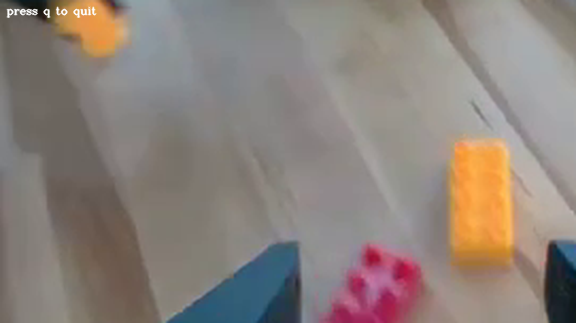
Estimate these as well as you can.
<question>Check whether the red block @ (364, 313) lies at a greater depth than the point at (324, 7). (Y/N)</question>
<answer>N.</answer>
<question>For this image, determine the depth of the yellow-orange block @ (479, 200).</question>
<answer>34.9 cm from the camera.</answer>
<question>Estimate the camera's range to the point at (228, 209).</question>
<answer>It's roughly 39.2 cm from the lens.</answer>
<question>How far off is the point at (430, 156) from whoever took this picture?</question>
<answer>It's roughly 39.1 cm from the lens.</answer>
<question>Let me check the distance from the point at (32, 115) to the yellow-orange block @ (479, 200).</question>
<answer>That's roughly 28.6 cm.</answer>
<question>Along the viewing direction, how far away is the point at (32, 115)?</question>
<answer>45.7 cm or so.</answer>
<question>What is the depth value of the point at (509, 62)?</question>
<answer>Depth: 42.1 cm.</answer>
